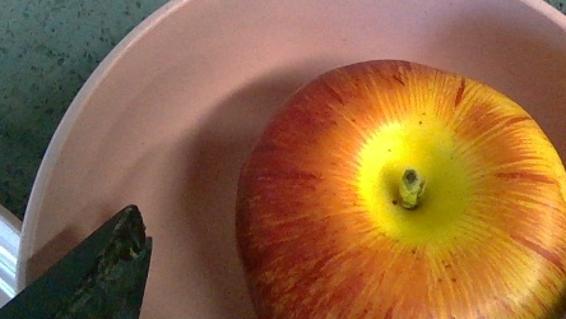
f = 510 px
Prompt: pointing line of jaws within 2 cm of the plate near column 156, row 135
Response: no

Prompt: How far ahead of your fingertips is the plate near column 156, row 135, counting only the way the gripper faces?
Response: 2.9 cm

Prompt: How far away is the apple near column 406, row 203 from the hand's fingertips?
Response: 1.4 cm

